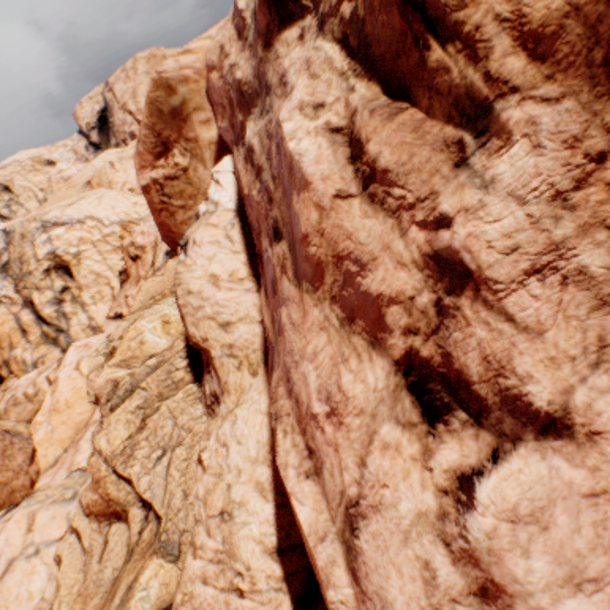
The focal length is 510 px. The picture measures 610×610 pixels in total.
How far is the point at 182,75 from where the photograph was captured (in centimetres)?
791

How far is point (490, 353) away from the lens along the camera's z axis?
2.36 metres

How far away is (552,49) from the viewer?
1976 millimetres

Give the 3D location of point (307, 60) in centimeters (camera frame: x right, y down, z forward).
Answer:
(2, -187, 370)

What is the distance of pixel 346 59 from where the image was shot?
133 inches

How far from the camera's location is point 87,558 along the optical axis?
8.06 meters

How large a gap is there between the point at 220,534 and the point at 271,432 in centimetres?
100

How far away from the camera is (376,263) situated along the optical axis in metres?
2.96

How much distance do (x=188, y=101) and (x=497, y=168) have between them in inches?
272

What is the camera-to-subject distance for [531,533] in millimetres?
2155

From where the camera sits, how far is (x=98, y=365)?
8.73m

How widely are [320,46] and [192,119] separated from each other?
5068 millimetres

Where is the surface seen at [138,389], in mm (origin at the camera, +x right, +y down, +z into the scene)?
(-2186, 1079, 7442)

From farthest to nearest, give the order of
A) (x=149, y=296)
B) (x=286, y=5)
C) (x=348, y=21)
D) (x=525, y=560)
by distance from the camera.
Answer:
1. (x=149, y=296)
2. (x=286, y=5)
3. (x=348, y=21)
4. (x=525, y=560)

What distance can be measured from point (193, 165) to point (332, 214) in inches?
239

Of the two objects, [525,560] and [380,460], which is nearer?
[525,560]

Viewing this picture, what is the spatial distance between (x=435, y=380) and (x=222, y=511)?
3275 mm

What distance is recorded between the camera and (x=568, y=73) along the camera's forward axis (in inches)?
76.0

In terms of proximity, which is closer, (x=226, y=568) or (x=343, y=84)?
(x=343, y=84)

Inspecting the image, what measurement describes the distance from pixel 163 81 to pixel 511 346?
7581mm

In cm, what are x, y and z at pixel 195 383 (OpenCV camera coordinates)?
(-140, 99, 720)

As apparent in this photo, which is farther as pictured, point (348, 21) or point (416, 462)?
point (348, 21)

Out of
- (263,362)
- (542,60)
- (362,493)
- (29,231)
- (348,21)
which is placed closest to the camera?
(542,60)
